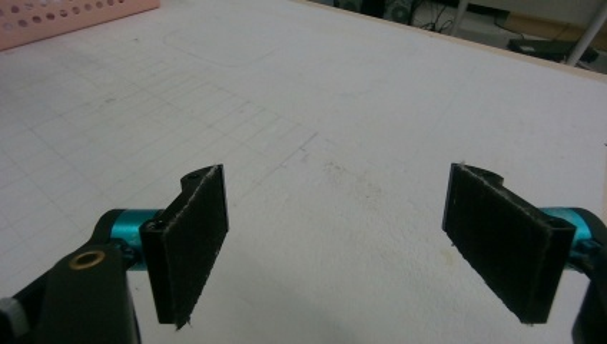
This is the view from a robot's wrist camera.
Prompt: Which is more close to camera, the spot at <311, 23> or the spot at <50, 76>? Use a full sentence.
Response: In the depth comparison of the spot at <311, 23> and the spot at <50, 76>, the closer one is the spot at <50, 76>.

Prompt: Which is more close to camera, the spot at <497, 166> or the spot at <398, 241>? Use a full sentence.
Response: In the depth comparison of the spot at <497, 166> and the spot at <398, 241>, the closer one is the spot at <398, 241>.

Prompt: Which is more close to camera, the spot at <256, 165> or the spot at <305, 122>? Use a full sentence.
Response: In the depth comparison of the spot at <256, 165> and the spot at <305, 122>, the closer one is the spot at <256, 165>.

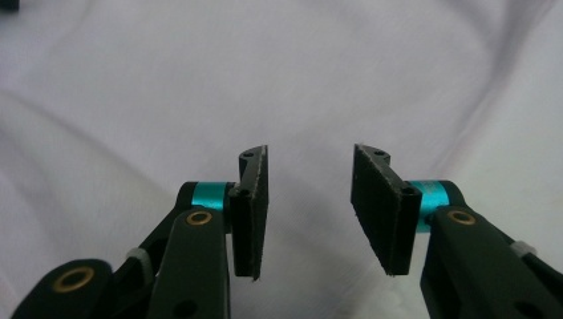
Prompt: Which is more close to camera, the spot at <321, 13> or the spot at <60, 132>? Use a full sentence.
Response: In the depth comparison of the spot at <321, 13> and the spot at <60, 132>, the closer one is the spot at <60, 132>.

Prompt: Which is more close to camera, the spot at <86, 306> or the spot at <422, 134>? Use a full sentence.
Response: In the depth comparison of the spot at <86, 306> and the spot at <422, 134>, the closer one is the spot at <86, 306>.

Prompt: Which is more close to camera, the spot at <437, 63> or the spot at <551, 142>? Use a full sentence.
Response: In the depth comparison of the spot at <437, 63> and the spot at <551, 142>, the closer one is the spot at <551, 142>.

